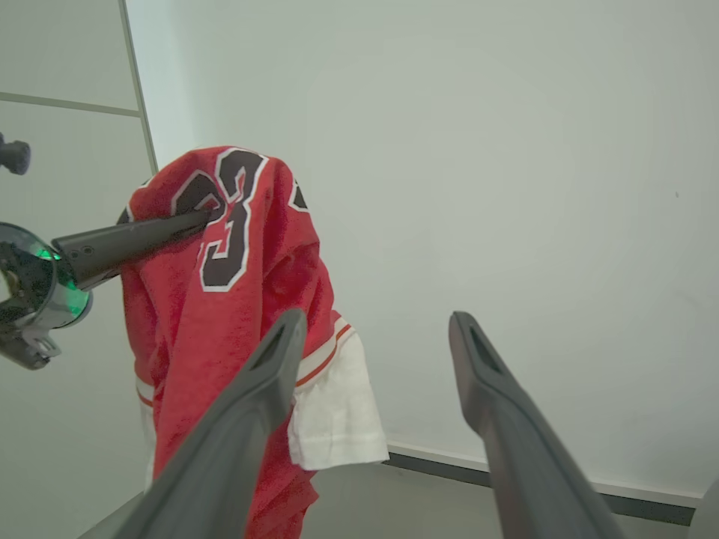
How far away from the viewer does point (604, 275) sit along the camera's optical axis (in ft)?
1.907

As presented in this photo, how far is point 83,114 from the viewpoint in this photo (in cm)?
72.8

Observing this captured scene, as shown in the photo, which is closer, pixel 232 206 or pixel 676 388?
pixel 232 206

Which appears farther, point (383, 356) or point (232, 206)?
point (383, 356)

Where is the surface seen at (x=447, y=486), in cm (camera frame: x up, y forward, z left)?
(-49.4, 78.0, -19.7)

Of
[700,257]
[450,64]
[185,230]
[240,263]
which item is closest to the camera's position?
[240,263]

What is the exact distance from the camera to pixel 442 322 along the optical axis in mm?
743

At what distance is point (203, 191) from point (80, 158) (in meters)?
0.679

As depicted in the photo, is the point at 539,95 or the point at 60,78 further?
the point at 60,78

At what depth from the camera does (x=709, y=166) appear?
48.7 centimetres

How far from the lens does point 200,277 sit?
0.187m

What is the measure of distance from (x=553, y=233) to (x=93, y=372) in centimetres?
91.0

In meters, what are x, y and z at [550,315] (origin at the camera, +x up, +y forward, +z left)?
(-0.082, 0.634, -0.343)

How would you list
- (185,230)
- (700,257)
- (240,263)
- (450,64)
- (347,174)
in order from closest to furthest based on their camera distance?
(240,263) → (185,230) → (700,257) → (450,64) → (347,174)

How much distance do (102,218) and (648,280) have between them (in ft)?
3.260

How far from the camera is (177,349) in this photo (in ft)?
0.579

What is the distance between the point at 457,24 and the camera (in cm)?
62.0

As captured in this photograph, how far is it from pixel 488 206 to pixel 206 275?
1.879 feet

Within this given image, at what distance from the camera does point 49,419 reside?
65.8 centimetres

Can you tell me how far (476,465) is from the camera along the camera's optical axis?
752 mm

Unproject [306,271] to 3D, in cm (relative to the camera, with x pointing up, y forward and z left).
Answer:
(-0.1, 20.9, 3.0)

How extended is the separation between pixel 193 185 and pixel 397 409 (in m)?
0.753

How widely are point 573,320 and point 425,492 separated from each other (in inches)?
19.76
